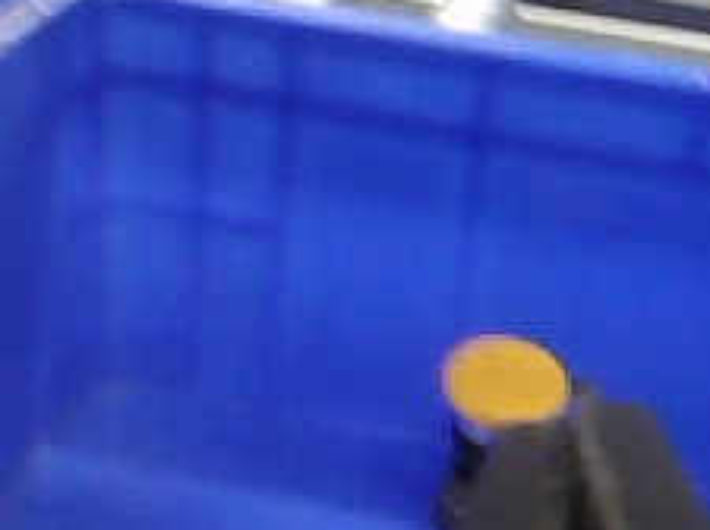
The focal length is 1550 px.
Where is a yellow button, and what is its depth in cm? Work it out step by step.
Position in the image: (503, 380)
Edges: (446, 383), (569, 383)
Apparent size = 569 - 446 = 123 px
True size ~ 3.7 cm
Distance from the camera = focal length * true size / apparent size = 1550 * 3.7 / 123 = 46.6 cm
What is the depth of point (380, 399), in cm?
54.9
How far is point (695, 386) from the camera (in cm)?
52.8
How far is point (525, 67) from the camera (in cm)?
48.6
